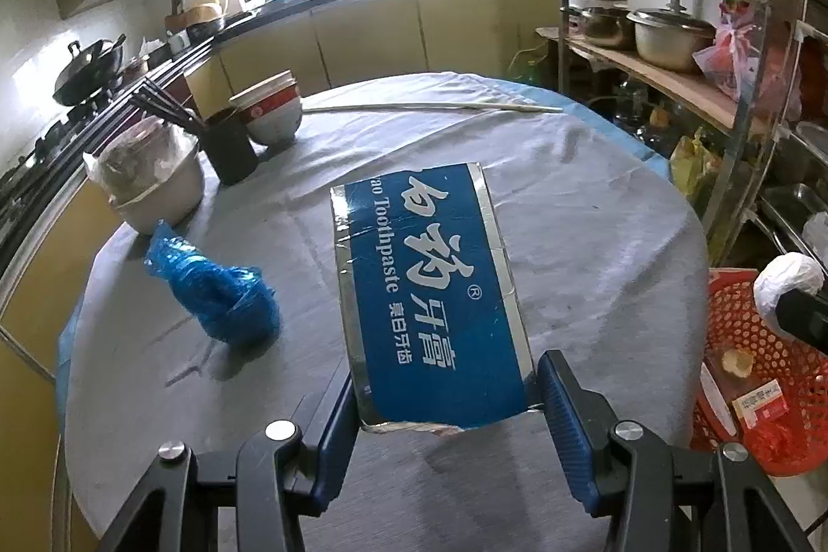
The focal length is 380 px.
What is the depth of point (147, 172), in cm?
39.5
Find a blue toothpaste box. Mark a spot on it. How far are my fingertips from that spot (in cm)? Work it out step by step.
Where the fingertips would meet: at (449, 359), depth ≈ 13.1 cm
Blue toothpaste box: at (425, 294), depth ≈ 11.2 cm
Ahead = object depth − fingertip depth = 11.2 − 13.1 = -1.9 cm
Right of the fingertips ≈ -0.7 cm
Down from the fingertips ≈ -2.5 cm
Total distance = √(ahead² + right² + down²) = √((-1.9)² + (-0.7)² + (-2.5)²) = 3.2 cm
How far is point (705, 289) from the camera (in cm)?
28.6
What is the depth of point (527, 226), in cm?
36.9
